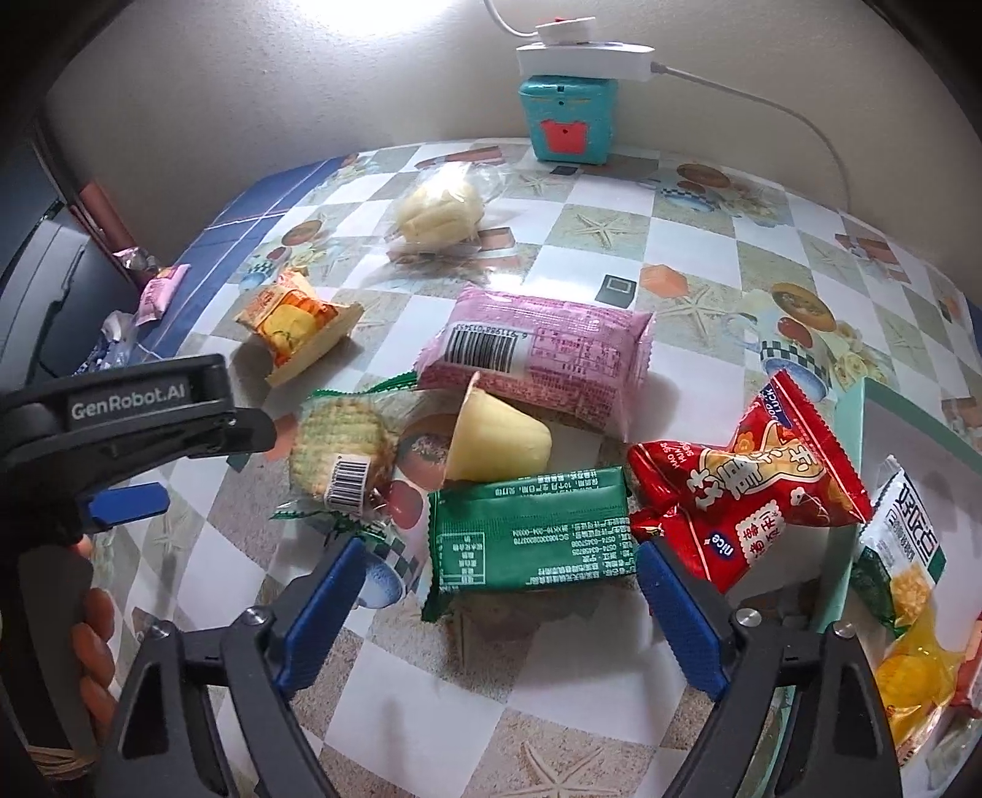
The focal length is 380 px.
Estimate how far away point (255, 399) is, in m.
0.213
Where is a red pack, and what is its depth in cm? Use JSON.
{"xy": [721, 505], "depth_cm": 11.2}
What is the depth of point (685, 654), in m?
0.071
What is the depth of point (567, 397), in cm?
15.0
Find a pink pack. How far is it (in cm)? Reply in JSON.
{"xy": [574, 358], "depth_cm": 14.6}
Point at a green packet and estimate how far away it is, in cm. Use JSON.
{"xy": [544, 530], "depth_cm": 12.6}
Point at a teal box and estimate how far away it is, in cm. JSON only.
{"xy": [568, 112], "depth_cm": 23.1}
